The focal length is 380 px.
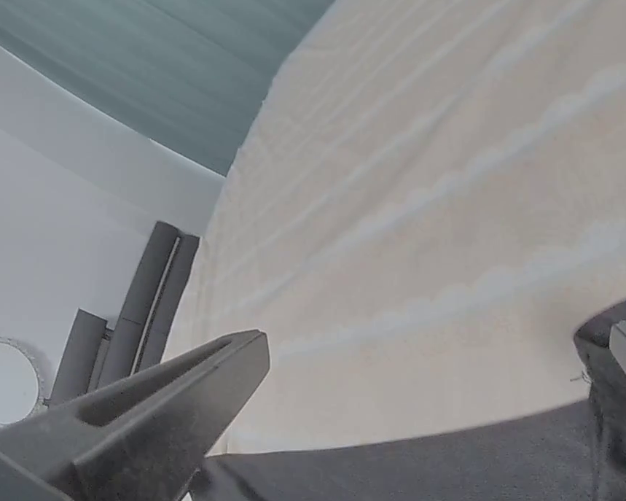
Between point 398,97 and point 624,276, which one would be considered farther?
point 398,97

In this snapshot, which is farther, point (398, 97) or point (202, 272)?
point (202, 272)

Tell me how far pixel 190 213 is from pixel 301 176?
2108 mm

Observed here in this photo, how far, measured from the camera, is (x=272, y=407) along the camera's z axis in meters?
0.339

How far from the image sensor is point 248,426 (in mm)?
371

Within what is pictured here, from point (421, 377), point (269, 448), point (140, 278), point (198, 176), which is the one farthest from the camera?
point (198, 176)

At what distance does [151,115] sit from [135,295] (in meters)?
1.024

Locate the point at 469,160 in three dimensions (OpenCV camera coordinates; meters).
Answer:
(0.094, -0.053, 0.212)

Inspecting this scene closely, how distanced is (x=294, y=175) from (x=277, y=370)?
10.85 inches

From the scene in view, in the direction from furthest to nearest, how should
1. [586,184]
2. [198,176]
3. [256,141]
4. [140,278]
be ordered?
[198,176] > [140,278] > [256,141] > [586,184]

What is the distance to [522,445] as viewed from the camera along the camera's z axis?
0.128 m

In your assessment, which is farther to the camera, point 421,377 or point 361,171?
point 361,171

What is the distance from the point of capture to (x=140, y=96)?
209.3 cm

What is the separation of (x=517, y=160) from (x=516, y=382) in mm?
112

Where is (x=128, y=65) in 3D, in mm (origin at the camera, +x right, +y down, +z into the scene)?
(-1071, -929, 1908)

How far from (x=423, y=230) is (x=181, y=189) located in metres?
2.442

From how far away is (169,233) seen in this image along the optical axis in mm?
2325

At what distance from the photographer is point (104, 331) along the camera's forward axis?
85.64 inches

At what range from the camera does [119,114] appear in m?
2.253

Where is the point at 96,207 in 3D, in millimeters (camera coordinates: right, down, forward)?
(-1339, -197, 2293)

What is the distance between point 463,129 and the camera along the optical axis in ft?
0.744

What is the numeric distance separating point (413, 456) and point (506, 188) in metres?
0.143

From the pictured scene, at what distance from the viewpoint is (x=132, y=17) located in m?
1.648
